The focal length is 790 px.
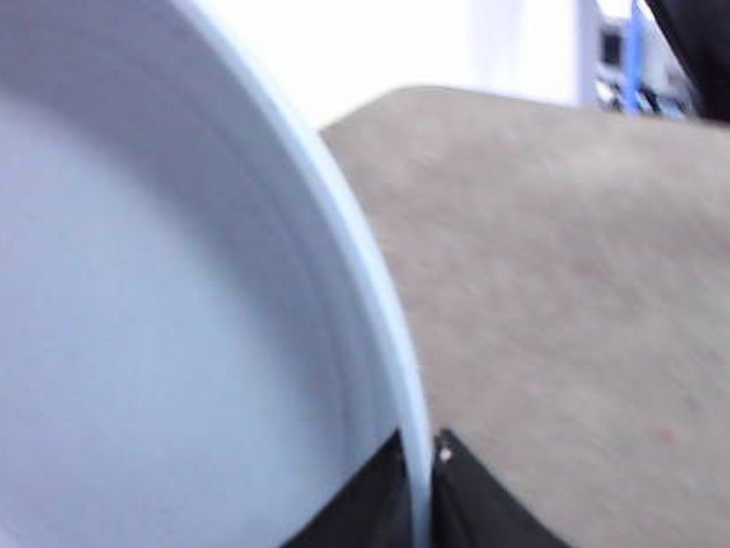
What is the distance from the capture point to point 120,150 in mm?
147

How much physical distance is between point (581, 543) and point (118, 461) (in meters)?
0.32

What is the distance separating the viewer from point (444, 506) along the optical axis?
4.12 inches

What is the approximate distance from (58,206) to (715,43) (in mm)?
1516

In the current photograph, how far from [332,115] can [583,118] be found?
300 mm

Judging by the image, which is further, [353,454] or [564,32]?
[564,32]

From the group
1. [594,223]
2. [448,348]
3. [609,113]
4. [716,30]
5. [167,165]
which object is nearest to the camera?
[167,165]

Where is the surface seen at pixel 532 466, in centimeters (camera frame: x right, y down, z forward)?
(10.1, 11.7, 47.4)

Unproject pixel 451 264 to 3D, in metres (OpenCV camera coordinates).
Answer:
(0.075, -0.008, 0.681)

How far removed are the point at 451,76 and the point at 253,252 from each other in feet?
3.54

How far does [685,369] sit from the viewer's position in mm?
528

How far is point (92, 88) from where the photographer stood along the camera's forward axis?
145 millimetres

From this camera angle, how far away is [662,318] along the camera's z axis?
57.9 cm

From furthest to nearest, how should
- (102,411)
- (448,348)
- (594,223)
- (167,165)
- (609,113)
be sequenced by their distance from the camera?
(609,113) > (594,223) > (448,348) > (102,411) > (167,165)

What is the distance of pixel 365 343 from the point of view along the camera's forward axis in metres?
0.13

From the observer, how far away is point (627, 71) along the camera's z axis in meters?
1.25

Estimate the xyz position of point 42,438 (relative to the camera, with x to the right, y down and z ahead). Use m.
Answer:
(-0.070, 0.036, 0.179)

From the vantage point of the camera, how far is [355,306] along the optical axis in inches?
4.77

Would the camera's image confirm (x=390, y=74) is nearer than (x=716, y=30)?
Yes

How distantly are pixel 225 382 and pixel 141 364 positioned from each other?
0.02m

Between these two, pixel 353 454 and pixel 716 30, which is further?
pixel 716 30

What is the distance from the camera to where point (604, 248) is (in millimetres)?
669
